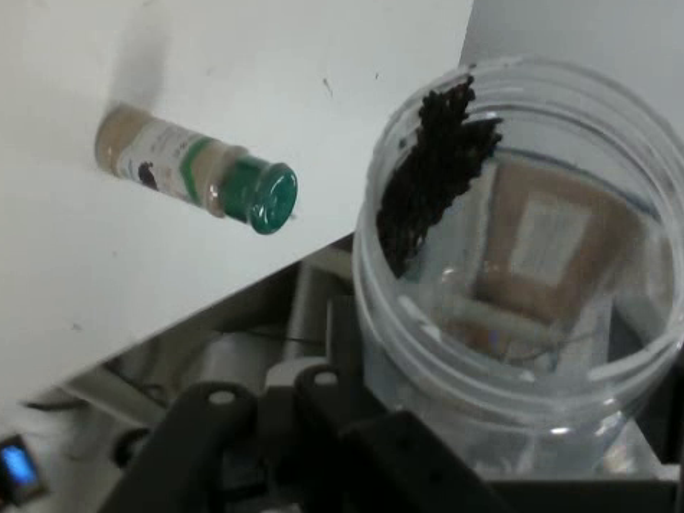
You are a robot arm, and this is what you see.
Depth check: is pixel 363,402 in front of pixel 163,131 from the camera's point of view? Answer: yes
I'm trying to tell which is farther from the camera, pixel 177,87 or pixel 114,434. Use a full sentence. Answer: Out of pixel 177,87 and pixel 114,434, the one further from the camera is pixel 114,434.
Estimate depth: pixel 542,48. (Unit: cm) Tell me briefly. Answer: Measured from the camera, pixel 542,48 is 109.6 centimetres away.
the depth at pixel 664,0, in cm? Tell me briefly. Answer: The camera's distance to pixel 664,0 comes out to 101.2 centimetres.
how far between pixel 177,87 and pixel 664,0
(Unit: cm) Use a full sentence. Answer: The real-world distance between pixel 177,87 and pixel 664,0 is approximately 72.7 centimetres.
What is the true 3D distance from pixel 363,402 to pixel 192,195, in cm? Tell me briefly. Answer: As the crow flies, pixel 363,402 to pixel 192,195 is 31.4 centimetres.
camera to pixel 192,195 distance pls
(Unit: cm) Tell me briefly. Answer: Measured from the camera, pixel 192,195 is 43.6 centimetres away.
